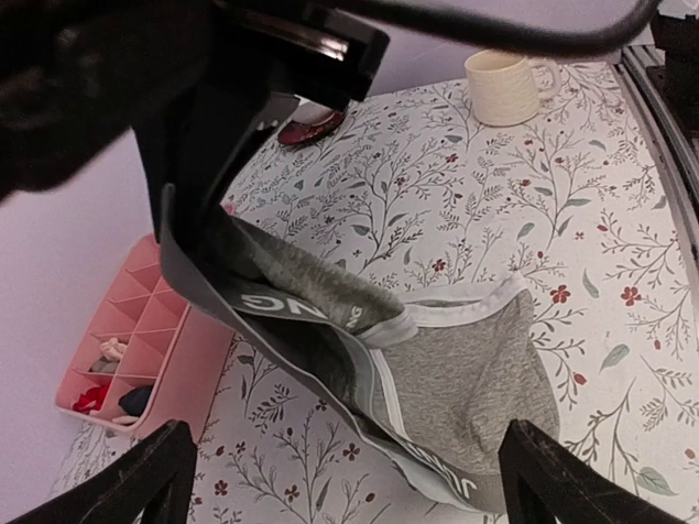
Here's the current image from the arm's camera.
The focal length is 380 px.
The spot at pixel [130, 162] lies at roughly 0.539 metres from the camera.
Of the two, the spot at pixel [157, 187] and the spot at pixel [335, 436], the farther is the spot at pixel [335, 436].
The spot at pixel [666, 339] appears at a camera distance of 0.211 metres.
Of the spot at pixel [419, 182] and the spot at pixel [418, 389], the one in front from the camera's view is the spot at pixel [418, 389].
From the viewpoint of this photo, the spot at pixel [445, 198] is 0.423 metres away.
